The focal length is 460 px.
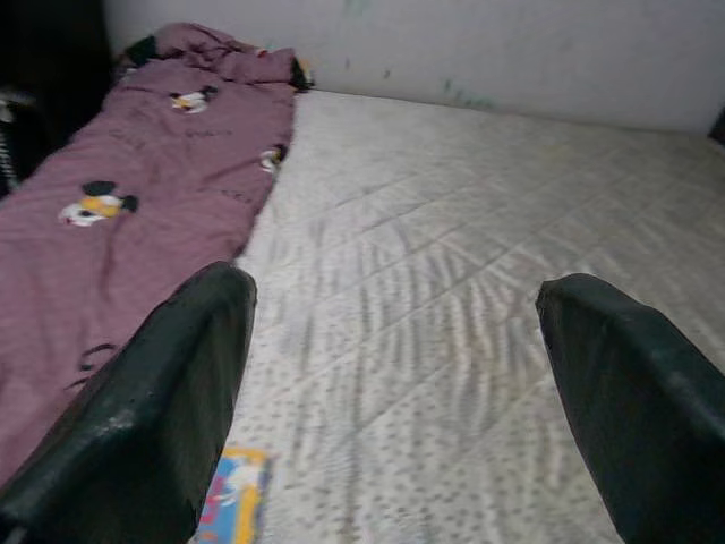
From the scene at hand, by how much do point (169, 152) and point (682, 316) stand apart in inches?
35.59

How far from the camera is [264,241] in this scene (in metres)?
0.719

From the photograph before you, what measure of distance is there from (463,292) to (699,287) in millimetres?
425

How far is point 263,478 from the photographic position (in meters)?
0.432

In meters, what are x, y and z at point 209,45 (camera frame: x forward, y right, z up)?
(1.149, -0.389, 0.557)

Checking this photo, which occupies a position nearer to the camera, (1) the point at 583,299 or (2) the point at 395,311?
(1) the point at 583,299

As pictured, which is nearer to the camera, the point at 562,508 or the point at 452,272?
the point at 562,508

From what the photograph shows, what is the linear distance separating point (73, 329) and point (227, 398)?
53.2cm

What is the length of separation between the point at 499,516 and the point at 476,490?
0.029 meters

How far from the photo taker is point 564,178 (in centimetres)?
103.7

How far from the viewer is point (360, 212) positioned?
0.816 m

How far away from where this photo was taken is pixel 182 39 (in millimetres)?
1138

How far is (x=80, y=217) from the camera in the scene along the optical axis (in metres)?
0.689

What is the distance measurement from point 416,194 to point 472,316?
327 millimetres

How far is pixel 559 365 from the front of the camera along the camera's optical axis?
0.097m

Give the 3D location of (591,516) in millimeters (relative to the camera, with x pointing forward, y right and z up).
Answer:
(445, 219, -238)

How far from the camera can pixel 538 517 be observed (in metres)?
0.438

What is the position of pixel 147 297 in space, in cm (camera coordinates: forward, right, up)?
(56.4, -26.6, -3.6)

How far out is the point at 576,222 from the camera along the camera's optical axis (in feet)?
2.913

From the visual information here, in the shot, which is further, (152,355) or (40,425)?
(40,425)

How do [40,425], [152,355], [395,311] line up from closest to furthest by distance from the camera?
[152,355], [40,425], [395,311]

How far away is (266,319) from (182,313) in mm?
532

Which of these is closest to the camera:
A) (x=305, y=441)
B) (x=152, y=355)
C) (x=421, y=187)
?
(x=152, y=355)
